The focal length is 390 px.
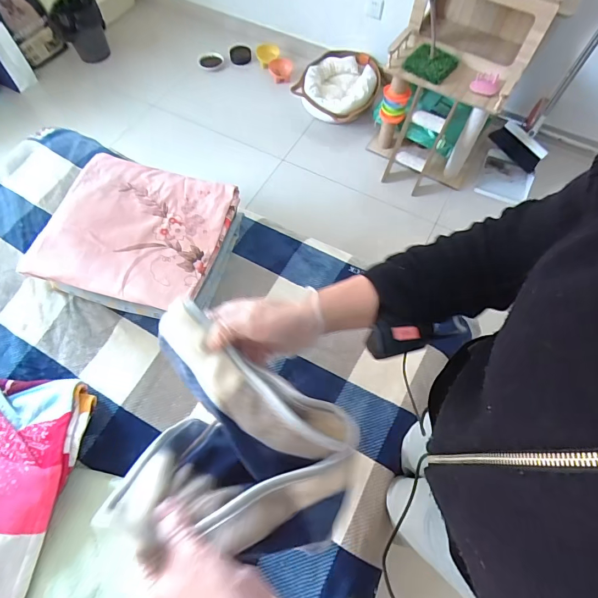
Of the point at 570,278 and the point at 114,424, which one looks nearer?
the point at 570,278

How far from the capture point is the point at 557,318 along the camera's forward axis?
7.83 inches

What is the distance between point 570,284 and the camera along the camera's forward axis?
19.9 centimetres

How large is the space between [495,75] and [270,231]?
1.13 meters

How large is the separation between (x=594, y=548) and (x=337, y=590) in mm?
711

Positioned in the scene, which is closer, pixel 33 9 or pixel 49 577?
pixel 49 577

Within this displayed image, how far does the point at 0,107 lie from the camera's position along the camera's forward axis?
176.7cm

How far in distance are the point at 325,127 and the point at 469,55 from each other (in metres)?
0.64

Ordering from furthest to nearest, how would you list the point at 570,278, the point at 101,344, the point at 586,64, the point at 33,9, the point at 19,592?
the point at 33,9, the point at 586,64, the point at 101,344, the point at 19,592, the point at 570,278

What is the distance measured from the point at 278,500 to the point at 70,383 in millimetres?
686

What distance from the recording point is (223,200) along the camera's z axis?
0.97 m

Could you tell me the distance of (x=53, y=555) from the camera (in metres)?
0.73

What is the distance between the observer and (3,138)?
5.809 ft

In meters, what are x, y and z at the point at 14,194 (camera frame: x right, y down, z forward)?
(-0.813, -0.298, 1.105)

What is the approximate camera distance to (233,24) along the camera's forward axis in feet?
6.67

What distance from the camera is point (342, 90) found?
1835 millimetres

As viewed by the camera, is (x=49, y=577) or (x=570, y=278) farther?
(x=49, y=577)

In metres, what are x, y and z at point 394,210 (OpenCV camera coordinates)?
(0.432, -0.400, 1.751)

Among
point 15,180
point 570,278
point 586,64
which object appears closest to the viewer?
point 570,278

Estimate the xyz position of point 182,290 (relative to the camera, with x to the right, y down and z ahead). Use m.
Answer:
(-0.262, -0.019, 0.873)

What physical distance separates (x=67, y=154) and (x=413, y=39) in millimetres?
1355

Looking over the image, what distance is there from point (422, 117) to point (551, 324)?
1.57m

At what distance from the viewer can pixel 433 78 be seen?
1.46m
